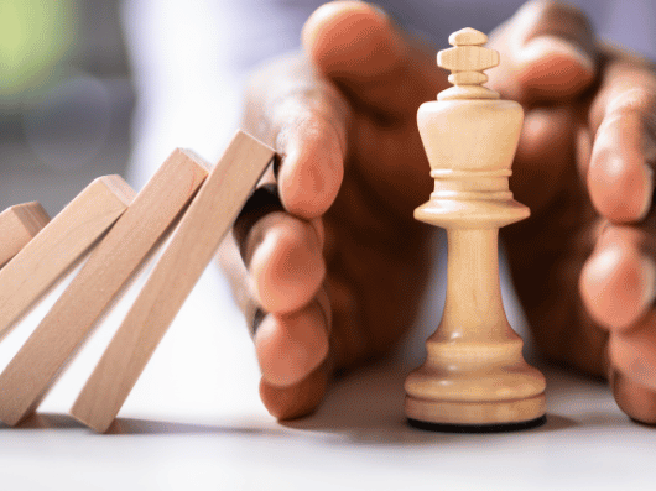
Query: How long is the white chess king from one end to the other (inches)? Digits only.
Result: 3.7
